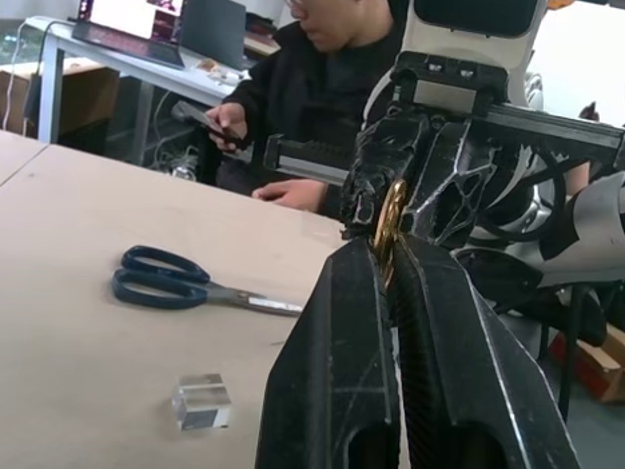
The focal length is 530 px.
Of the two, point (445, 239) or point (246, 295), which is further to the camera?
point (246, 295)

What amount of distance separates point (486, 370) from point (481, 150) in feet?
0.375

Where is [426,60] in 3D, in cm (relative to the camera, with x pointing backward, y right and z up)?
(-17.1, 3.8, 5.7)

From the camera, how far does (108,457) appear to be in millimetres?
284

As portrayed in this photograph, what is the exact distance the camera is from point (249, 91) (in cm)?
106.5

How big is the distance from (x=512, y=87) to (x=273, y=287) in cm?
35.0

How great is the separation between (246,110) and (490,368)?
1.028 metres

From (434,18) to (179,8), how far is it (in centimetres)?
152.7

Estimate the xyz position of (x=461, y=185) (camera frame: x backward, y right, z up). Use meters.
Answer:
(-0.141, 0.040, 0.013)

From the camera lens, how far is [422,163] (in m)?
0.136

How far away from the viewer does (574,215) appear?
0.322 meters

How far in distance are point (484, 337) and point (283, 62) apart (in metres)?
1.007

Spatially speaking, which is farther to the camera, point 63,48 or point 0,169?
point 63,48

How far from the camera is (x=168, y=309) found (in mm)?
416

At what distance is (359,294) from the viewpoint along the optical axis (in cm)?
7.4

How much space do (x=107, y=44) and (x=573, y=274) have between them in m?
1.340

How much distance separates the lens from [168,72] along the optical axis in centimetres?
133.2

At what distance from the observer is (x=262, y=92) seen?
1062mm

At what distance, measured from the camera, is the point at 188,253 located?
49.9cm

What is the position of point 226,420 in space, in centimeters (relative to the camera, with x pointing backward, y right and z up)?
(-32.8, -5.3, -11.4)

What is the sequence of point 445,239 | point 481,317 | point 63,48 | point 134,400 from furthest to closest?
point 63,48
point 134,400
point 445,239
point 481,317

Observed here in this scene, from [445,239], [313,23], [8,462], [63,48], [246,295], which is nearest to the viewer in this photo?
[445,239]

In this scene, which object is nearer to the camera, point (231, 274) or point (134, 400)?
point (134, 400)
